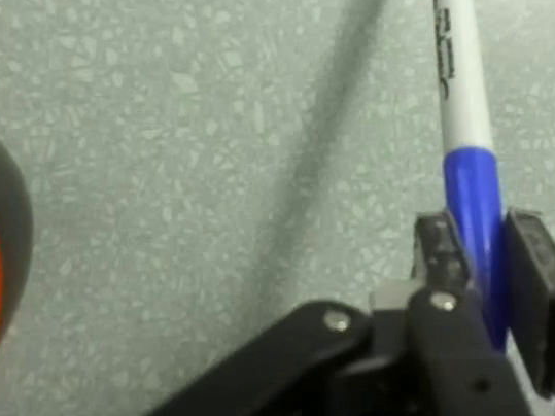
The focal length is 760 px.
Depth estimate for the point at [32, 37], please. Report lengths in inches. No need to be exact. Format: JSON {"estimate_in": 9}
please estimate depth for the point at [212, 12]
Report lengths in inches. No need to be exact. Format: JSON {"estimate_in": 9}
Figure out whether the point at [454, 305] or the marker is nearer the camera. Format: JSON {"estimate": "point at [454, 305]"}
